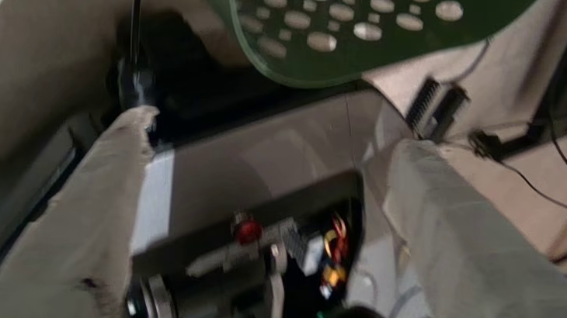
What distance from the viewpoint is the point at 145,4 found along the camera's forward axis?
55.1 cm

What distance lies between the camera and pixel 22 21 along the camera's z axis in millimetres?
497

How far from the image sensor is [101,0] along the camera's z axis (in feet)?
1.725

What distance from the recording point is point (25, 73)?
522mm

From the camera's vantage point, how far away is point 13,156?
548mm
